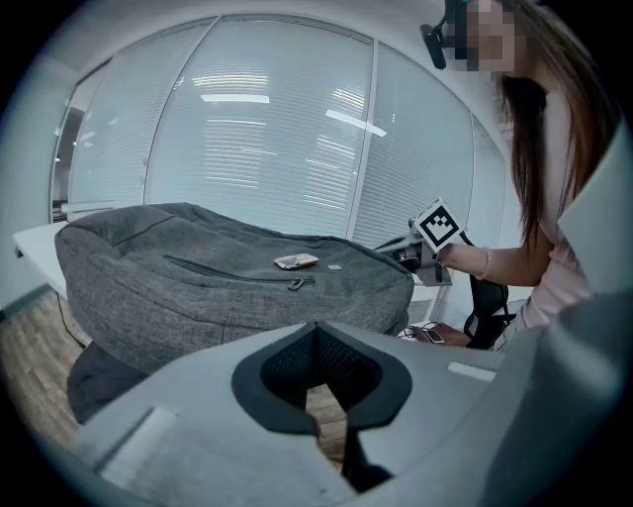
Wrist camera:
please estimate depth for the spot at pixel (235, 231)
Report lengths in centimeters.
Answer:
29.9 centimeters
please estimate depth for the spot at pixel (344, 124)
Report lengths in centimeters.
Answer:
61.5 centimeters
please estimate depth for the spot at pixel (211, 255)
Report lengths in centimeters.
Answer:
15.4 centimeters
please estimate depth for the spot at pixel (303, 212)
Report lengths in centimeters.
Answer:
69.5 centimeters
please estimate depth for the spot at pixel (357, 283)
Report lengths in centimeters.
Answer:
20.2 centimeters
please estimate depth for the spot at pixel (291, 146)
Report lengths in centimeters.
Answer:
60.2 centimeters
